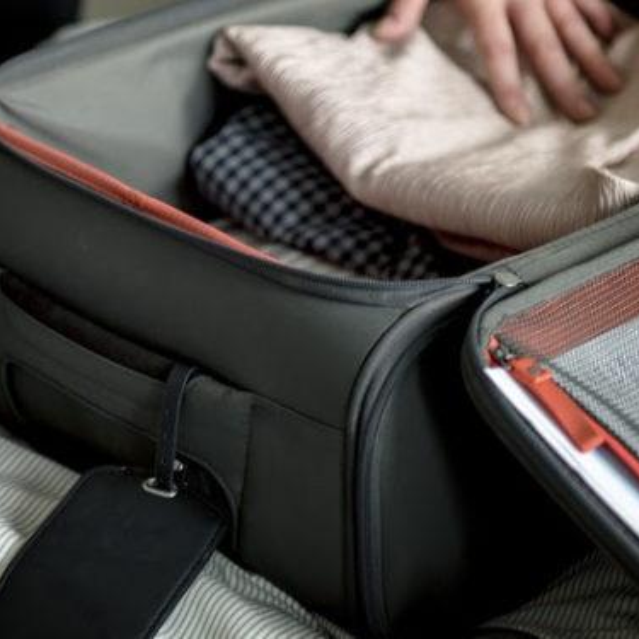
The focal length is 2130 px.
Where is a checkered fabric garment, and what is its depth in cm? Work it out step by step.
Position in the image: (307, 203)
Opposite edges: (205, 142), (464, 271)
Size in the image = sqrt((464 - 205)^2 + (271 - 142)^2) = 289 px
Actual size: about 17.8 cm
Depth = focal length * actual size / size in the image = 2130 * 17.8 / 289 = 131.2 cm
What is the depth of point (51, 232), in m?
1.163
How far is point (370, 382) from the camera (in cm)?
102.7
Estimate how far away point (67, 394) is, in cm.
119.1
